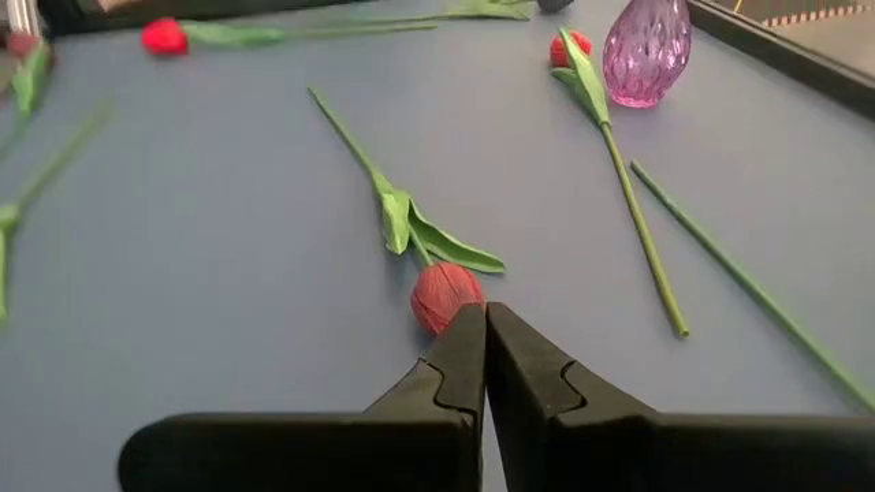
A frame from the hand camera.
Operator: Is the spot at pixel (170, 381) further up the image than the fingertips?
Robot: No
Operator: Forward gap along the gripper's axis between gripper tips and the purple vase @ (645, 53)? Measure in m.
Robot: 0.253 m
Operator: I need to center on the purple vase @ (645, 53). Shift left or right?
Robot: Right
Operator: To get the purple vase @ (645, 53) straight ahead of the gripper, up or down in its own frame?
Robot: Up
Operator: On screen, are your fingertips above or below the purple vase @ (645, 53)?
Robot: Below
